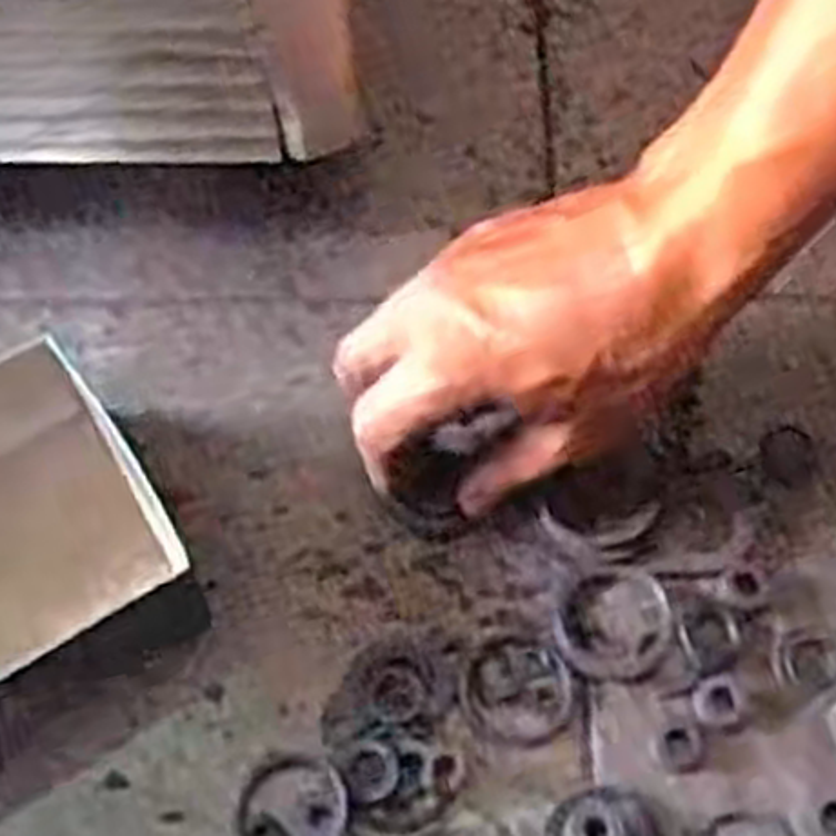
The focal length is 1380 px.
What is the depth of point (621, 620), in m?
0.474
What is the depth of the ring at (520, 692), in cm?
47.2
